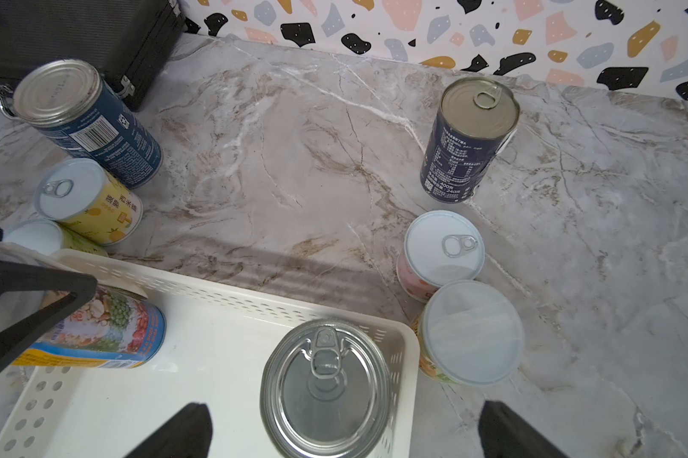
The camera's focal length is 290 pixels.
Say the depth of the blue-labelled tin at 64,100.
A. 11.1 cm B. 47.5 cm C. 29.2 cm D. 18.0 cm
C
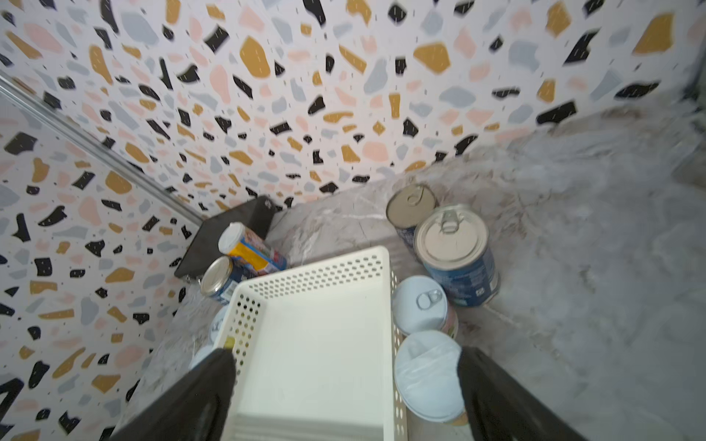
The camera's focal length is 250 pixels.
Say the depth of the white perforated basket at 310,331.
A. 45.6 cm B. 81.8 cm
A
